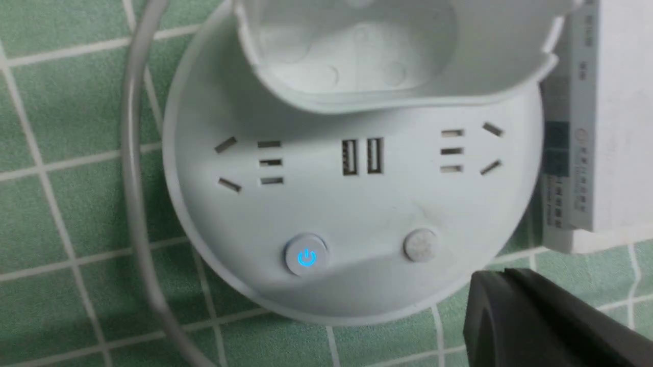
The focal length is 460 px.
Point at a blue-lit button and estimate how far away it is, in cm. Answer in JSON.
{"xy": [307, 255], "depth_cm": 16.3}
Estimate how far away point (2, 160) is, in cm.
17.6
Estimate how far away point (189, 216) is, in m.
0.16
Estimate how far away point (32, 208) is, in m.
0.18
